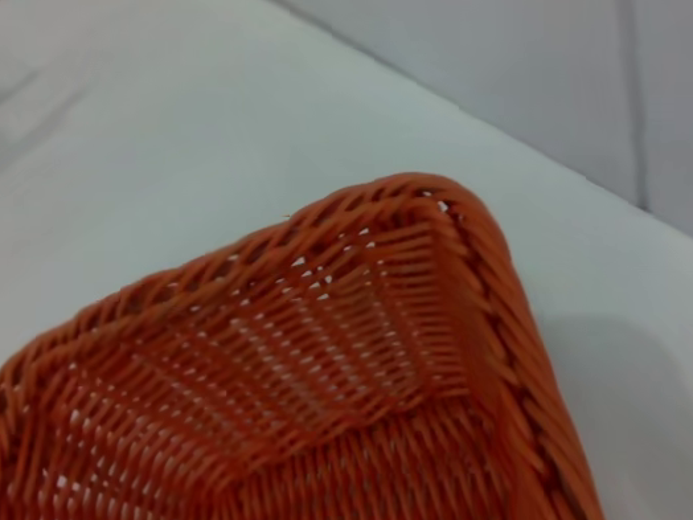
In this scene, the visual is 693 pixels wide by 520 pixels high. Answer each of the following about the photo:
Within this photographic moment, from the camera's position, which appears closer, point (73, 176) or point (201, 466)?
point (201, 466)

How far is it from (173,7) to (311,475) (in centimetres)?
37.6

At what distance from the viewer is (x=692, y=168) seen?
309 mm

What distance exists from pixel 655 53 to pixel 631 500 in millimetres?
162

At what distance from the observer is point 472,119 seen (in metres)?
0.418

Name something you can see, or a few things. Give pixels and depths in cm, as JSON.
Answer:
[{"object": "orange basket", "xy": [348, 400], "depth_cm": 32.9}]

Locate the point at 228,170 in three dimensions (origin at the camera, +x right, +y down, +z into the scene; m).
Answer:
(-0.067, -0.051, 0.460)

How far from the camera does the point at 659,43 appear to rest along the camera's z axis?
0.278m

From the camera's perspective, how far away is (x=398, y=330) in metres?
0.310

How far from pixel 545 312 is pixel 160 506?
18.0 centimetres

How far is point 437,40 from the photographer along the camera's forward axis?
1.289ft

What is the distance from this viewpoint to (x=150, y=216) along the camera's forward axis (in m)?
0.459

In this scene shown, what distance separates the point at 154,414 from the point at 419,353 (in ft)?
0.351

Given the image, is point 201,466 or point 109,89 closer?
point 201,466

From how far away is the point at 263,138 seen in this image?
46.7cm

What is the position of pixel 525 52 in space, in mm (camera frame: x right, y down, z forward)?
(77, -89, 343)

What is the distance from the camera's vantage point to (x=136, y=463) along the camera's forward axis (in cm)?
31.8
